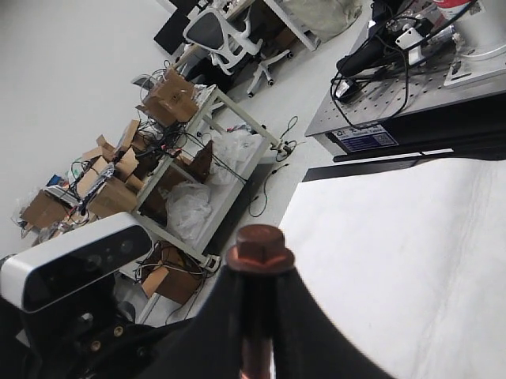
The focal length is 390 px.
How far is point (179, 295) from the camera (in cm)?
225.0
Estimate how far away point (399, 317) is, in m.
0.459
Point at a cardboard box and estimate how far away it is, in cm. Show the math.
Location: (44, 211)
Opposite edges: (31, 202), (55, 221)
Apparent size = √((55 − 31)² + (221 − 202)²) = 31 px
True size ≈ 22.8 cm
Distance = focal length × true size ÷ apparent size = 390 × 22.8 ÷ 31 = 286.8 cm
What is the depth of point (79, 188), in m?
2.323
